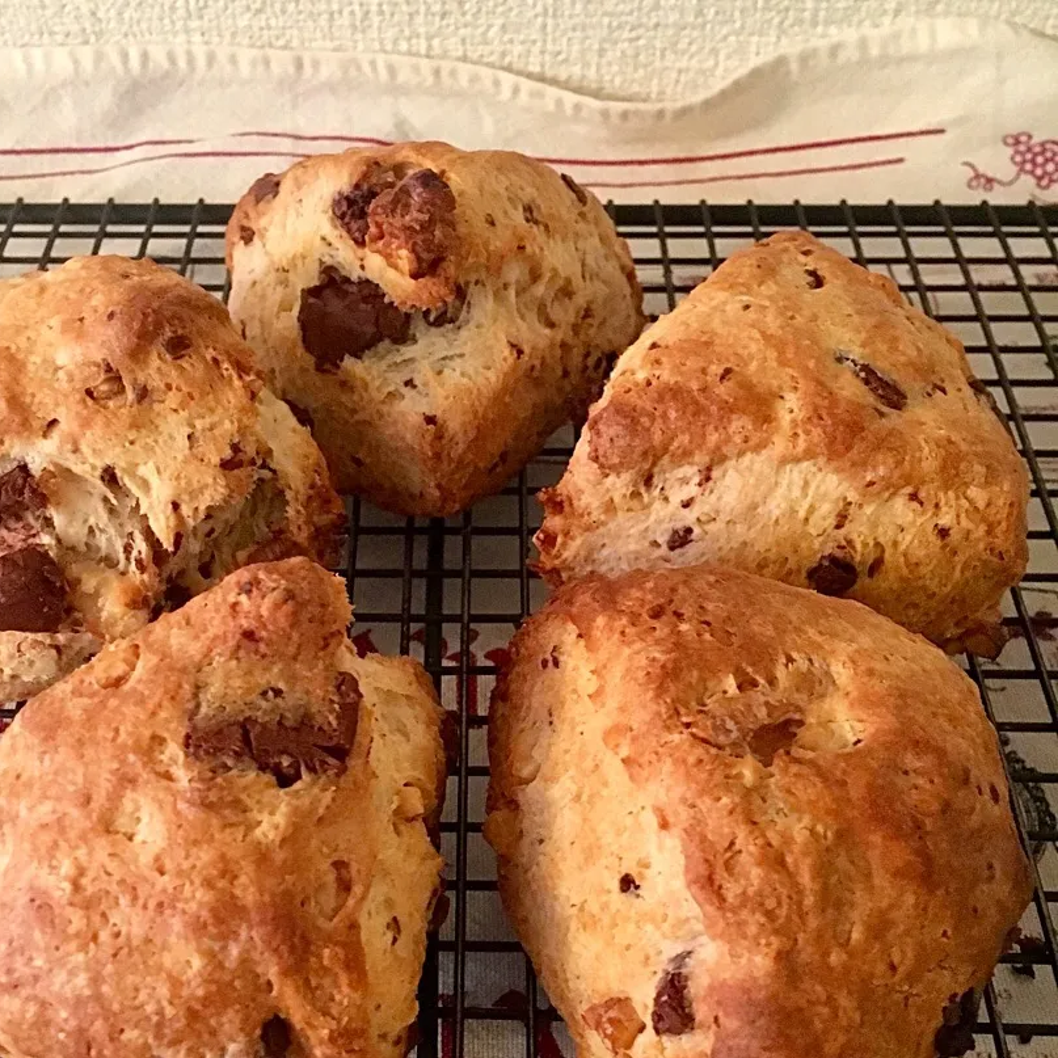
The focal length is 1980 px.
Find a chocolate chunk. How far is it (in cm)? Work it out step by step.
Pixel: (282, 740)
Opposite edges: (189, 754), (357, 728)
Size in pixels = √((357 − 189)² + (754 − 728)²) = 170 px
Physical size ≈ 2.2 cm
Distance = focal length × physical size ÷ size in pixels = 1980 × 2.2 ÷ 170 = 25.6 cm
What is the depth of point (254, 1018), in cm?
25.1
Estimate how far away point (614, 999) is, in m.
0.264
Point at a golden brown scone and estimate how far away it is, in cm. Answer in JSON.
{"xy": [190, 879], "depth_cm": 25.2}
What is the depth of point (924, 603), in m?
0.304
